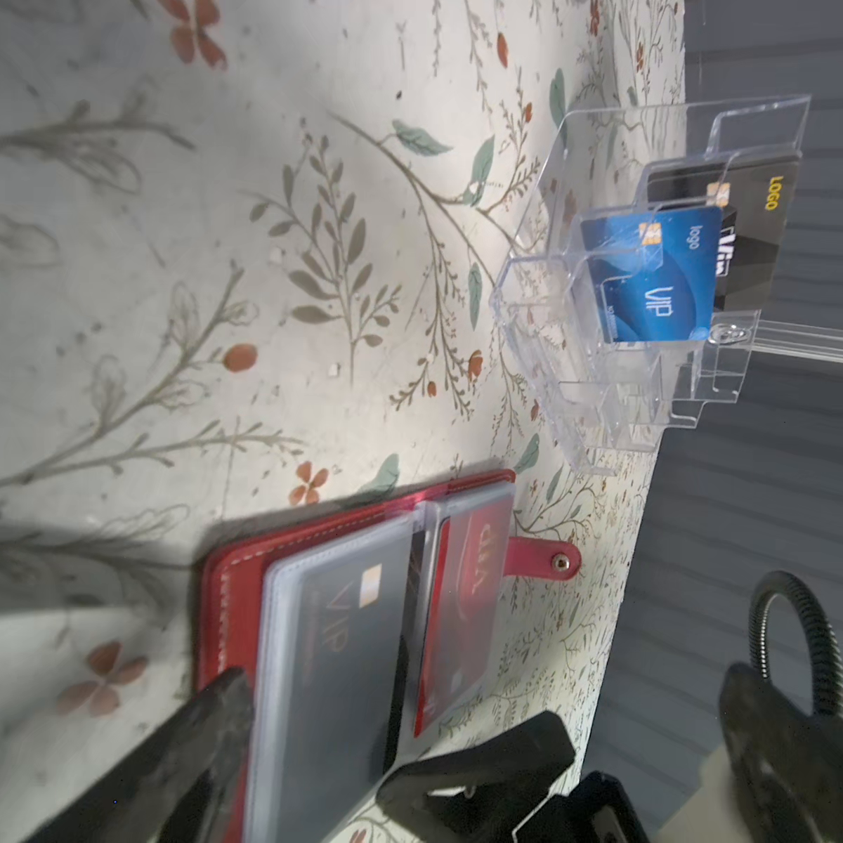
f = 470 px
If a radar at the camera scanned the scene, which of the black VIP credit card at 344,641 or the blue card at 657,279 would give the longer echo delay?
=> The blue card
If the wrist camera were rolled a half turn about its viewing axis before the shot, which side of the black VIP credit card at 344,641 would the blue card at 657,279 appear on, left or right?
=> Left
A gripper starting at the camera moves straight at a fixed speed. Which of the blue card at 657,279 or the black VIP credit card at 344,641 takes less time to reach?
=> The black VIP credit card
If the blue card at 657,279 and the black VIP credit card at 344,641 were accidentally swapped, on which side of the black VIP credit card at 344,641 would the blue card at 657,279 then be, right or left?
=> Left
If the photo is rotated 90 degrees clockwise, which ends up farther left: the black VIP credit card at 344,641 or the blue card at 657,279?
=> The black VIP credit card
